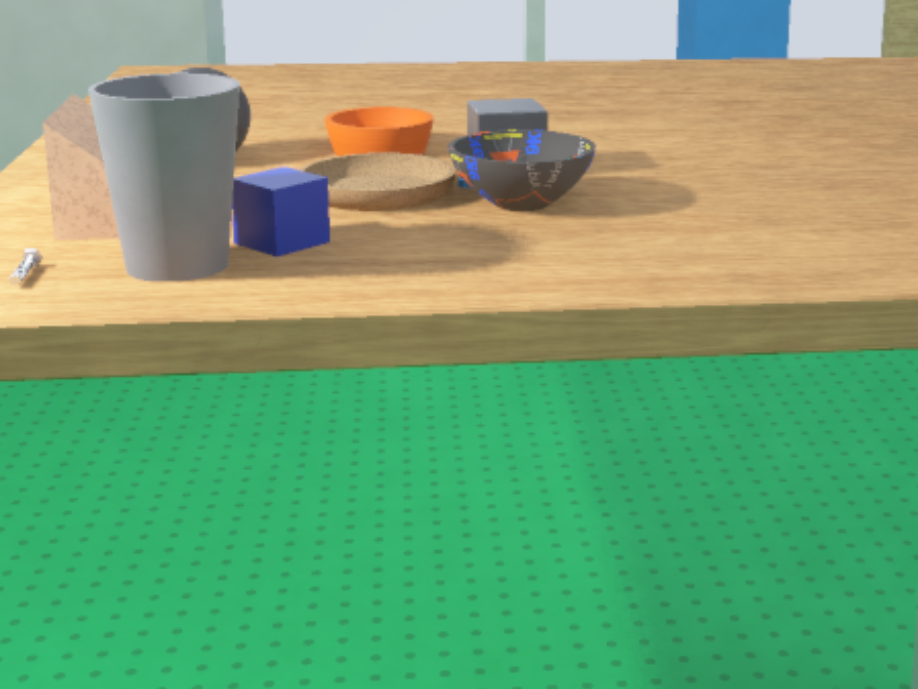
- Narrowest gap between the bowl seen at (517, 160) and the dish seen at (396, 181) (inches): 0.4
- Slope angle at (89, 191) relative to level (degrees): 90
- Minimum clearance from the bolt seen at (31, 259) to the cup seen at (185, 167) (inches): 1.7
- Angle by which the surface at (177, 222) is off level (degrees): 83
